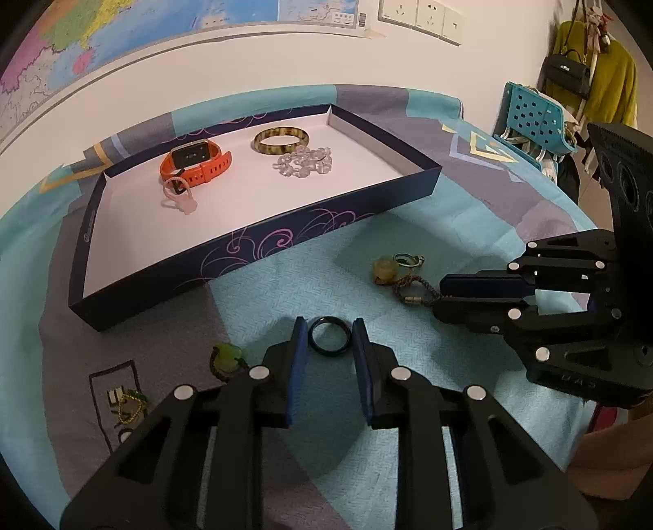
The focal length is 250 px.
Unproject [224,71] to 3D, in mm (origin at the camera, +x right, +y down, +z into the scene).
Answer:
(-142, -263, 247)

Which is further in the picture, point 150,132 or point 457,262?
point 150,132

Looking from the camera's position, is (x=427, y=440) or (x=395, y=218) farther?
(x=395, y=218)

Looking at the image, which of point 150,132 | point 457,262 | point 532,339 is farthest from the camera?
point 150,132

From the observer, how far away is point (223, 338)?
0.120 m

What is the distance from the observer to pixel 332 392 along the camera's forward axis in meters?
0.108

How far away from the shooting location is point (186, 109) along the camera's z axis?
25.0cm

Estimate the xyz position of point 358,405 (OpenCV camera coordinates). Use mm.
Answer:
(14, 68, 105)

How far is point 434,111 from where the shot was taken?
0.453m

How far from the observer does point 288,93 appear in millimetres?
307

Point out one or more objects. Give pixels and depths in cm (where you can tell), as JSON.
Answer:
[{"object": "turquoise chair", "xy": [535, 118]}, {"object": "orange watch", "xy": [196, 164]}, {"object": "yellow coat", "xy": [603, 77]}, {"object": "amber bangle", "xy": [282, 139]}, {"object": "green bead charm", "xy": [227, 359], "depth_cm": 10.7}, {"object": "dark blue tray", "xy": [326, 212], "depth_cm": 15.6}]

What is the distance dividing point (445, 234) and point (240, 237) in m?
0.152

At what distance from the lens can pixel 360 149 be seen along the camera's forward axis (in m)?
0.262

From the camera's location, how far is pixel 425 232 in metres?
0.183

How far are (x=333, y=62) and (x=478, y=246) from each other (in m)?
0.355

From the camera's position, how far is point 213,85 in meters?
0.254

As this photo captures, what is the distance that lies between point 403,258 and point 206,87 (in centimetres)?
33.3

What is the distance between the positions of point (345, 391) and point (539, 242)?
6.09 inches
